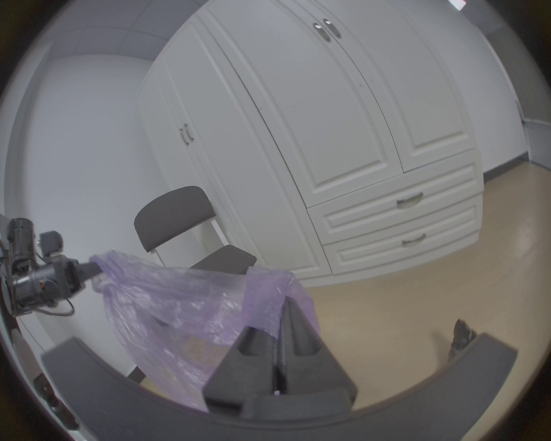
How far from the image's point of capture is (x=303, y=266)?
73.8cm

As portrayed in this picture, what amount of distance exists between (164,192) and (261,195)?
2.463 ft

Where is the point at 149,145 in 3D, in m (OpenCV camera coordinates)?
(-0.918, -0.549, 0.809)

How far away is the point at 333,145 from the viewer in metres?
0.474

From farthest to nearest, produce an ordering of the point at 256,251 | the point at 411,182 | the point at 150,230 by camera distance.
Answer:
1. the point at 256,251
2. the point at 150,230
3. the point at 411,182

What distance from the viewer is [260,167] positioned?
0.602m

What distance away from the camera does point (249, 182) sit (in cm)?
64.7

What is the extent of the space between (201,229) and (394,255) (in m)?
1.062

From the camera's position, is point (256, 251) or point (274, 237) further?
point (256, 251)

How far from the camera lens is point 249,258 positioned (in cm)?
42.6

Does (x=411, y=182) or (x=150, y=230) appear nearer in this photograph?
(x=411, y=182)

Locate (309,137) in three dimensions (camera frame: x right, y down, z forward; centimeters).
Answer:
(12.3, -30.1, 49.0)

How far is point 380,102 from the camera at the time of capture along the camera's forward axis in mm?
352

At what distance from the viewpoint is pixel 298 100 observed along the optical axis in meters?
0.442

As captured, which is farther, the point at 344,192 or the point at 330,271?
the point at 330,271

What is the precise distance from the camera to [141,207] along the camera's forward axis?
30.54 inches

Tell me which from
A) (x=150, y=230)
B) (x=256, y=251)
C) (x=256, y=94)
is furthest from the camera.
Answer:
(x=256, y=251)

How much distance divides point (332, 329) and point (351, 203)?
1.676 feet

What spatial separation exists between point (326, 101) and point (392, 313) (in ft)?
2.660

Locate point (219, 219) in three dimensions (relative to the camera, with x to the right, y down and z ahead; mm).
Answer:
(-313, -8, 807)

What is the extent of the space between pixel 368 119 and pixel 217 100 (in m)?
0.627

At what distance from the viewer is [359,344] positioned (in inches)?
15.37

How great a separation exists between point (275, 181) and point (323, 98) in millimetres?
367
